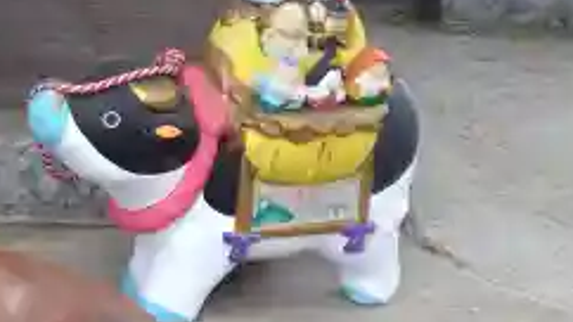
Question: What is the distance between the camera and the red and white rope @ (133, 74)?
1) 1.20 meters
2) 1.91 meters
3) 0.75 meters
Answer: 1) 1.20 meters

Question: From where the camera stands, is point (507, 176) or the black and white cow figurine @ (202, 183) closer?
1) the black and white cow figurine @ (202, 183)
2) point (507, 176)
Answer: 1) the black and white cow figurine @ (202, 183)

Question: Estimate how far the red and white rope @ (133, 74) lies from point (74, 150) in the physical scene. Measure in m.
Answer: 0.04 meters

